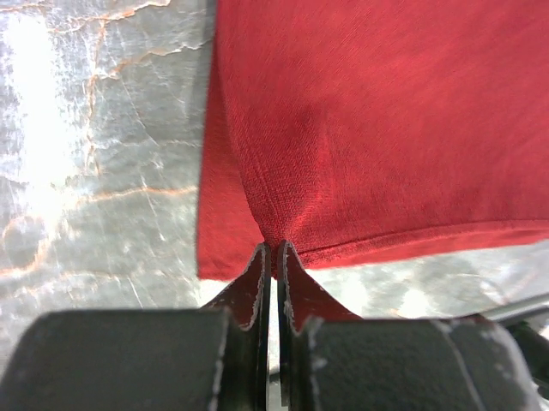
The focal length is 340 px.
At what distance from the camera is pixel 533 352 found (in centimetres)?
46.6

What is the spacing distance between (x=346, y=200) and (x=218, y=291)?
113 millimetres

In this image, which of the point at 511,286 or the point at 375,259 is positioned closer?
the point at 375,259

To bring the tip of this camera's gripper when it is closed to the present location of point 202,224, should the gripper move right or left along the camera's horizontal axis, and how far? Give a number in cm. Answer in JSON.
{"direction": "left", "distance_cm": 4.7}

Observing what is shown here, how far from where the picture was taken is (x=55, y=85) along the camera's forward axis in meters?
0.150

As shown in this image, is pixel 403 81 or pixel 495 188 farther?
pixel 495 188

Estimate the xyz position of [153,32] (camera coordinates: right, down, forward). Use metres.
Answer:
(-0.059, -0.082, 0.157)

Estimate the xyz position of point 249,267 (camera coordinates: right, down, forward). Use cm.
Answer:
(-1.0, 2.0, 11.2)

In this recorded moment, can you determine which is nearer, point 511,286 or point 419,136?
point 419,136

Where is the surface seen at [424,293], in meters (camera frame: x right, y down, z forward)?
(0.158, 0.094, 0.364)

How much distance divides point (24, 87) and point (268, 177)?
0.398ft

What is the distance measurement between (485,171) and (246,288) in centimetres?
28.1

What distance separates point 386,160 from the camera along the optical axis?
250mm

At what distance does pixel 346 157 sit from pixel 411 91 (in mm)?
67

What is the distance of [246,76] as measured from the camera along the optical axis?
0.181 meters

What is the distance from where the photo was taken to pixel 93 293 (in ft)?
0.668

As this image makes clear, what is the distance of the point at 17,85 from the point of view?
145 millimetres

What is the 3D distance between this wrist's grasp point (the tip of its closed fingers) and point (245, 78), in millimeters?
95

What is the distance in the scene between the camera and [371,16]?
196 mm

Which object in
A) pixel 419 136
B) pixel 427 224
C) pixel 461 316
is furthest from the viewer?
pixel 461 316

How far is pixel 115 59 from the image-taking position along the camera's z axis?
155mm

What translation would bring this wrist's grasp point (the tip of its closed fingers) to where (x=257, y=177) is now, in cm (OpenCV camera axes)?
(-1.1, -3.5, 4.2)

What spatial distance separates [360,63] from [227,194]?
0.382 feet

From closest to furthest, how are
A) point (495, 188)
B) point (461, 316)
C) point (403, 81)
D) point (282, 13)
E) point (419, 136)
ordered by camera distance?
1. point (282, 13)
2. point (403, 81)
3. point (419, 136)
4. point (495, 188)
5. point (461, 316)

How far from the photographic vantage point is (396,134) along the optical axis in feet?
0.808

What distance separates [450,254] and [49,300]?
0.352 meters

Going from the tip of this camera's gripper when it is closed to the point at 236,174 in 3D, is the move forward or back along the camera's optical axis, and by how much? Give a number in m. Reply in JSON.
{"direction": "forward", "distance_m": 0.057}
